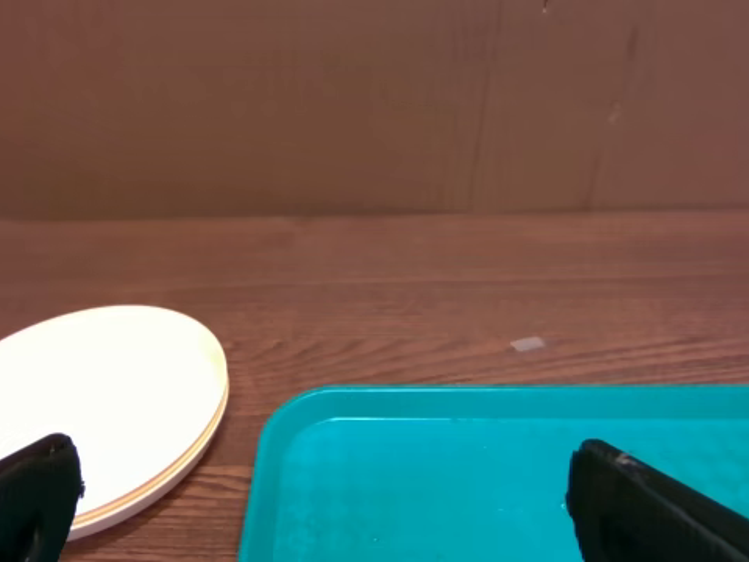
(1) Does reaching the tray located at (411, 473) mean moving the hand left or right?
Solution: right
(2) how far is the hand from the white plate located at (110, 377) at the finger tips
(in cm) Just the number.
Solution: 31
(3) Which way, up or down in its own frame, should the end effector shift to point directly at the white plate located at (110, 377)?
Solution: down
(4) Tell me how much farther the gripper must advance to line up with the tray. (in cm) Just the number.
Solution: 14
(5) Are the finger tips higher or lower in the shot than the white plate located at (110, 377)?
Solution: lower
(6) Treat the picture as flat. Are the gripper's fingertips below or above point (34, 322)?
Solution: below
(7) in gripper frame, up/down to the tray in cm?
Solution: down 15
